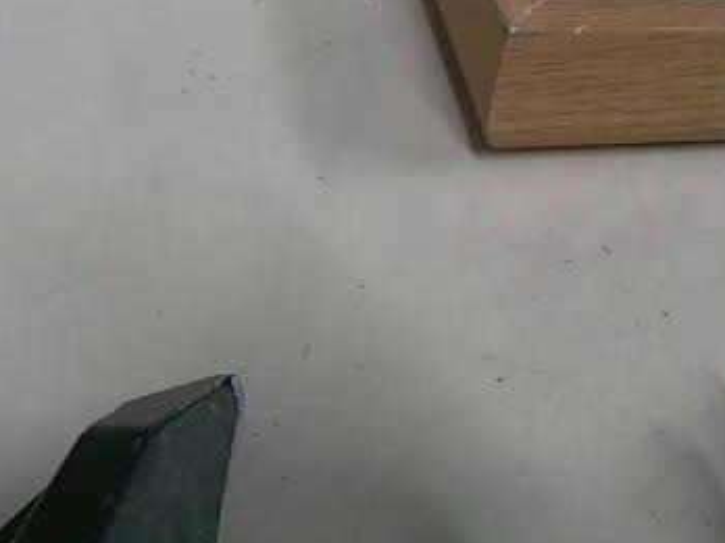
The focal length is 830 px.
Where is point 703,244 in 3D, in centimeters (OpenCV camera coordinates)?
(5.7, -0.5, 13.3)

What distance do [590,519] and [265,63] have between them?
10.3 centimetres

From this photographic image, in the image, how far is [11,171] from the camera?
14.2 cm

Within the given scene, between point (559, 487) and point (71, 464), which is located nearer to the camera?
point (71, 464)

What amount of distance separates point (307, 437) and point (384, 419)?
11mm

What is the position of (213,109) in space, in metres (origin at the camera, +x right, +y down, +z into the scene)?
(-0.026, -0.028, 0.152)

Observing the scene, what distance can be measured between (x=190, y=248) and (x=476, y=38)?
0.059m

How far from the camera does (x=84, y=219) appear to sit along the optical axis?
13.5 cm

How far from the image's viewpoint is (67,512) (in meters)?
0.068

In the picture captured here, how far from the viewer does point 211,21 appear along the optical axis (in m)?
0.168

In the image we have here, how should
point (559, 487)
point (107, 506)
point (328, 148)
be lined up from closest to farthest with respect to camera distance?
point (107, 506)
point (559, 487)
point (328, 148)

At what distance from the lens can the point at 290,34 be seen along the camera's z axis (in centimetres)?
16.6

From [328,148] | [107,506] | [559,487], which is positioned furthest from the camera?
[328,148]

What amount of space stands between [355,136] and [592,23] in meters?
0.044

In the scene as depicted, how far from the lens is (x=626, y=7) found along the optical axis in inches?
5.21

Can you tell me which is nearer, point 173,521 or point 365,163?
point 173,521

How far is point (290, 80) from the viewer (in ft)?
0.518

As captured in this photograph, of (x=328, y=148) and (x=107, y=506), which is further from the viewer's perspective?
(x=328, y=148)

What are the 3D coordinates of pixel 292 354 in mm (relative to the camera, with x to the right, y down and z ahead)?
(-10, 12, 119)

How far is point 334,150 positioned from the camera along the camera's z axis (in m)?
0.145

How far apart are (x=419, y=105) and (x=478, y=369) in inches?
2.23

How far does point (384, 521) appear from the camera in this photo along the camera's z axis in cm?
10.2

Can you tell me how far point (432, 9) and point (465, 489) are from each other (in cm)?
10.5
